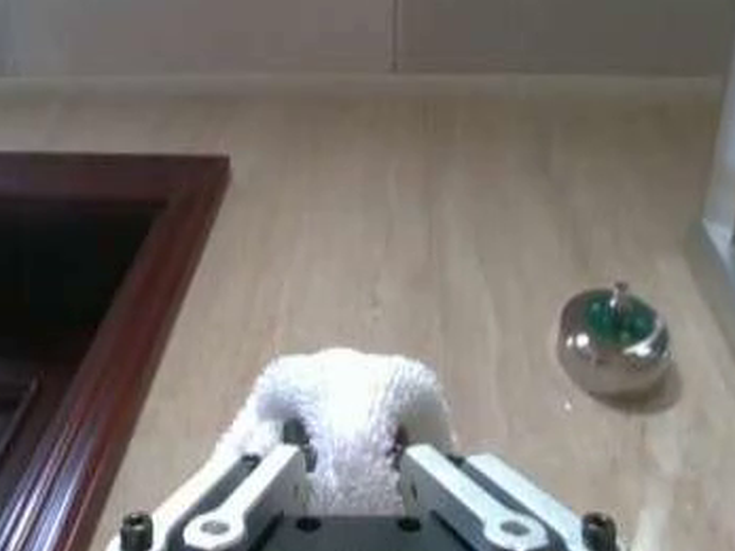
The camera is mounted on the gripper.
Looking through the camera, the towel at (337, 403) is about 20.7cm away.
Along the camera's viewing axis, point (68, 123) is 100.8cm out.
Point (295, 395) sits 21.2cm from the camera.
